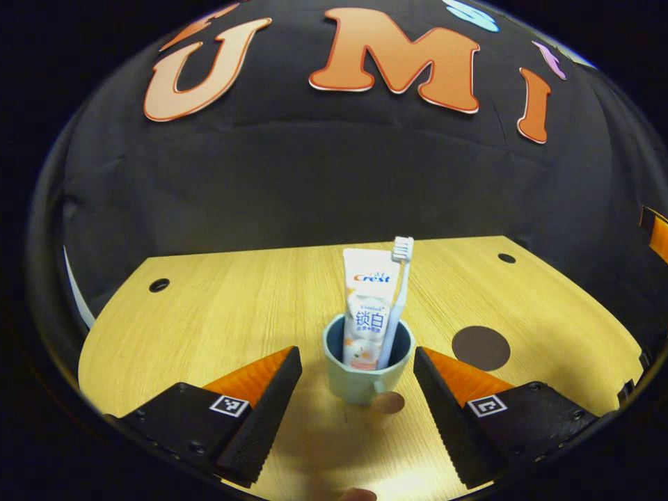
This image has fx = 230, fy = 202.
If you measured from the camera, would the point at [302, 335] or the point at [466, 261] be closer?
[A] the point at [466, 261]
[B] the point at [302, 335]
[B] the point at [302, 335]
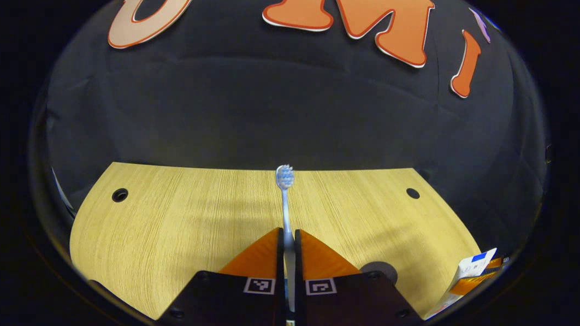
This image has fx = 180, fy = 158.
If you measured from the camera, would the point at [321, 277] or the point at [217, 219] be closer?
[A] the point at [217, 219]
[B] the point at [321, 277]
[B] the point at [321, 277]
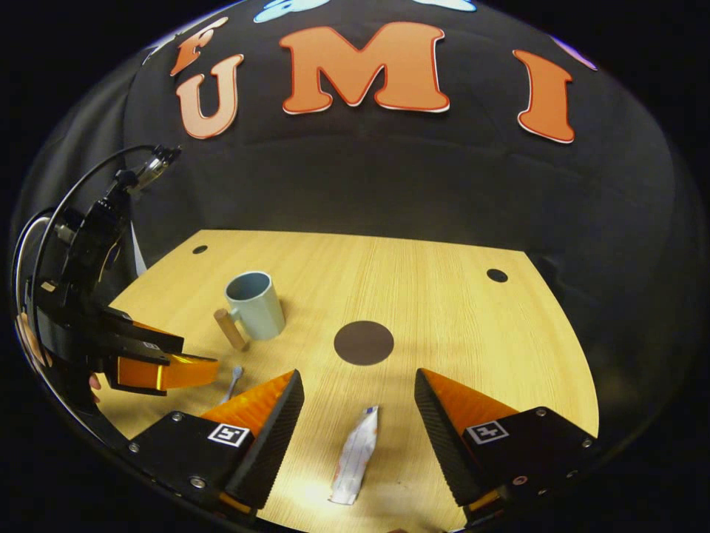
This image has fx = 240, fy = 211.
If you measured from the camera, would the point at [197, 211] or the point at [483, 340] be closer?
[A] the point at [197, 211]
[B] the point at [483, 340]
[B] the point at [483, 340]
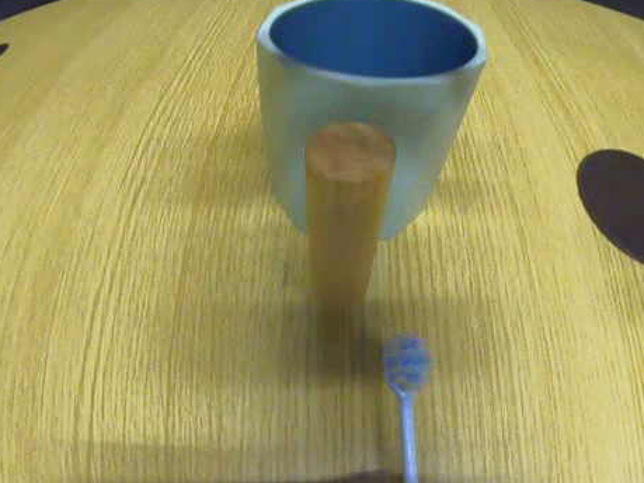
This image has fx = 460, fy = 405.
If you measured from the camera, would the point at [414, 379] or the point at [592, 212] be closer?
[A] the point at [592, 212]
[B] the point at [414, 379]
[B] the point at [414, 379]
